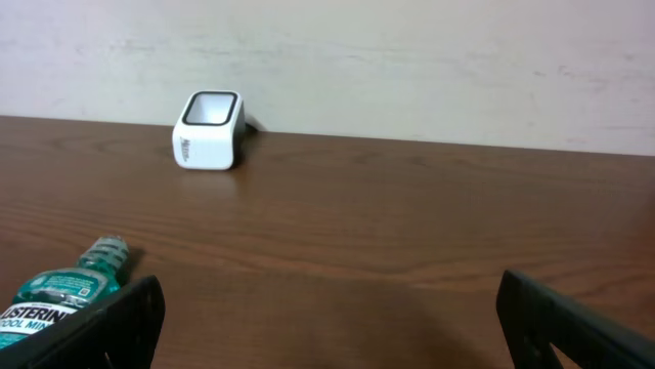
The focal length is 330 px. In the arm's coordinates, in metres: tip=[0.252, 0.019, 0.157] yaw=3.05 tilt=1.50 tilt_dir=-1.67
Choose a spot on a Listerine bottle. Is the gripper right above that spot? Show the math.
Listerine bottle: pixel (62, 290)
Going straight down, the gripper lands: below the picture
Offset right in the picture ≈ -0.193 m
Offset up in the picture ≈ 0.107 m
Picture right, in the arm's axes = (cos(yaw), sin(yaw)) = (cos(3.05), sin(3.05)) = (-0.996, 0.091)
Picture up, in the arm's axes = (-sin(yaw), cos(yaw)) = (-0.091, -0.996)
Move = offset right × picture right + offset up × picture up = -0.193 × (-0.996, 0.091) + 0.107 × (-0.091, -0.996) = (0.182, -0.124) m
New position = tip + move = (0.252, 0.019) + (0.182, -0.124) = (0.434, -0.105) m
Length of the move = √(0.182² + (-0.124)²) = 0.220 m
Lined up (within 0.02 m)? 0.220 ≥ 0.02, so no
